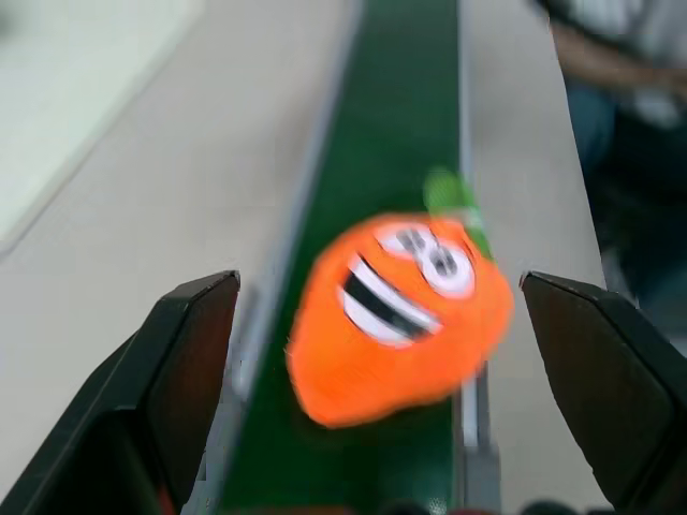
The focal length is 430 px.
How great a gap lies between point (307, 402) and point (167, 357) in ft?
0.22

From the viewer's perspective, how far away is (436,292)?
134 millimetres

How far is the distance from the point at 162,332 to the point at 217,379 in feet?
0.07

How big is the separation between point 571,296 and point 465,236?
65mm

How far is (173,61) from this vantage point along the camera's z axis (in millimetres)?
371

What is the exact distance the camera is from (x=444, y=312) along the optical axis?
130 mm

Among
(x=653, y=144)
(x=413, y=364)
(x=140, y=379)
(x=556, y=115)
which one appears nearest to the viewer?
(x=140, y=379)

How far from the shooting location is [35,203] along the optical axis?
0.902 ft

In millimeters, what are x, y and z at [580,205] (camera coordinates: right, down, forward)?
(182, -41, 322)

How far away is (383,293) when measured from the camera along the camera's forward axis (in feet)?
0.42

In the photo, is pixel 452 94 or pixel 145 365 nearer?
pixel 145 365

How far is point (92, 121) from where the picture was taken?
1.052 ft

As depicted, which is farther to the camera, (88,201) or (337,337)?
(88,201)

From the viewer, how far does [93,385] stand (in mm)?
62

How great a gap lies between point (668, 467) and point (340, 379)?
8.2cm

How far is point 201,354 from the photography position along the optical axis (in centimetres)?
7.7

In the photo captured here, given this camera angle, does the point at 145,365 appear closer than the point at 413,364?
Yes

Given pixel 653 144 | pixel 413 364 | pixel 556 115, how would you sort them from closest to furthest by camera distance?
pixel 413 364 < pixel 556 115 < pixel 653 144

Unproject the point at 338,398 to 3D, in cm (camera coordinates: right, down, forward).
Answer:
(-0.1, 4.2, 12.6)

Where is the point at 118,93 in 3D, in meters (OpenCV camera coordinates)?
(-0.181, -0.135, 0.341)

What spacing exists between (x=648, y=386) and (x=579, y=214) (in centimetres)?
29.0

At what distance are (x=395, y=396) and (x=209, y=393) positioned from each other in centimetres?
6.2

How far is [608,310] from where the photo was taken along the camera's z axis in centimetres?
7.5
